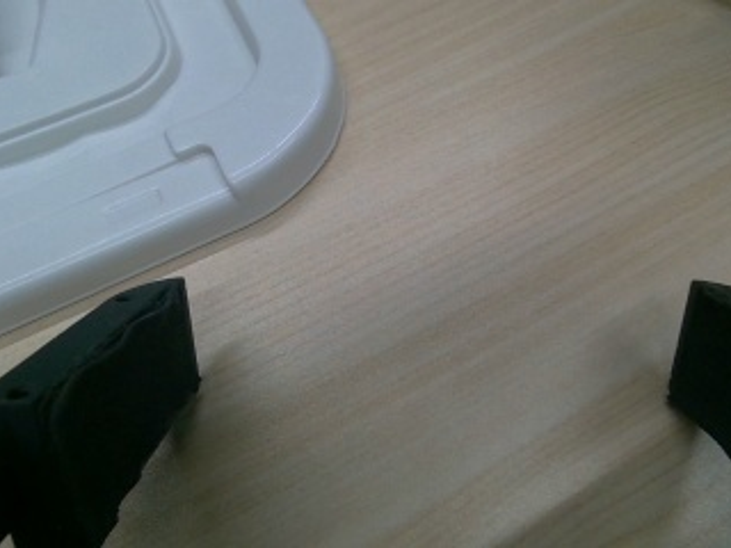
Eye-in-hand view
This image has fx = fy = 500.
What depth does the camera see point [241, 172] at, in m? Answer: 0.114
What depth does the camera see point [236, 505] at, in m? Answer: 0.097
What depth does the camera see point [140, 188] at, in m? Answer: 0.115
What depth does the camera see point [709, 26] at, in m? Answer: 0.145
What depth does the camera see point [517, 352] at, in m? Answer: 0.107
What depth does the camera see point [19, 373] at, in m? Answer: 0.062
